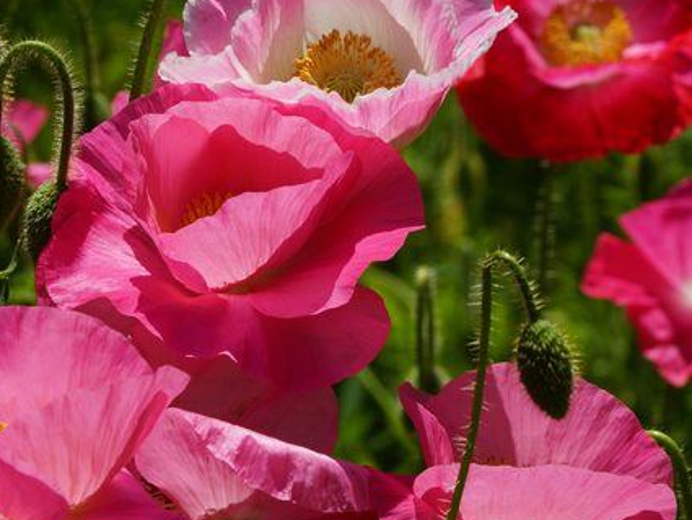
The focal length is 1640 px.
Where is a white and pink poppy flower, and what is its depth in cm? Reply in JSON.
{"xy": [339, 15], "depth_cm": 36.0}
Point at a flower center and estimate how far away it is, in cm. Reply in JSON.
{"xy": [347, 66], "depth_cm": 35.9}
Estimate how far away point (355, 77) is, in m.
0.36
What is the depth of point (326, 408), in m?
0.31
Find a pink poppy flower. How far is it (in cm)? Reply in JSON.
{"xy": [232, 232], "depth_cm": 30.8}
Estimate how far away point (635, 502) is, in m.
0.31
